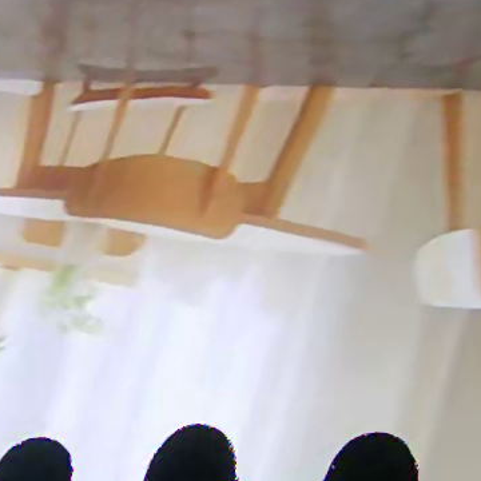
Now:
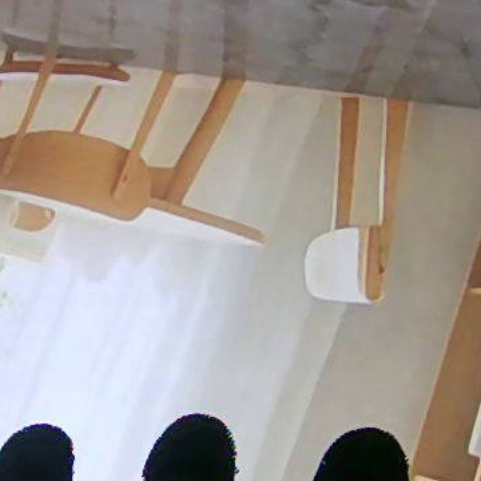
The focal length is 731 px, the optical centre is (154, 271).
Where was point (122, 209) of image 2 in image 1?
[214, 227]
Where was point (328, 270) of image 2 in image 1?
[441, 276]
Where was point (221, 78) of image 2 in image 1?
[309, 86]
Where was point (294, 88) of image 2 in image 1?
[389, 90]
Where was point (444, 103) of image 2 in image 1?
out of view
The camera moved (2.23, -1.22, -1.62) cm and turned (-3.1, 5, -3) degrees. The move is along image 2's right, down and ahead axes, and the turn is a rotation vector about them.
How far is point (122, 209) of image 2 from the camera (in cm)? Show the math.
Match in image 1: (214, 227)
Lens distortion: small
With the camera's turn undone = (214, 227) rotated by (3.1, -5, 3) degrees = (153, 189)
Parallax in x = 153 - 122 = 31 px
Pixels from centre = 153 - 154 = -1 px
Depth = (focal length × move right - pixels from centre × move ahead) / parallax = (731 × 2.23 - (-1) × (-1.62)) / 31 = (1630.13 - 1.62) / 31 = 1628.51 / 31 = 52.5 cm
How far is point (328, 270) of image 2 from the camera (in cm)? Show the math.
Match in image 1: (441, 276)
Lens distortion: small
With the camera's turn undone = (441, 276) rotated by (3.1, -5, 3) degrees = (370, 250)
Parallax in x = 370 - 328 = 42 px
Pixels from centre = 370 - 154 = 216 px
Depth = (focal length × move right - pixels from centre × move ahead) / parallax = (731 × 2.23 - 216 × (-1.62)) / 42 = (1630.13 - (-349.92)) / 42 = 1980.05 / 42 = 47.1 cm
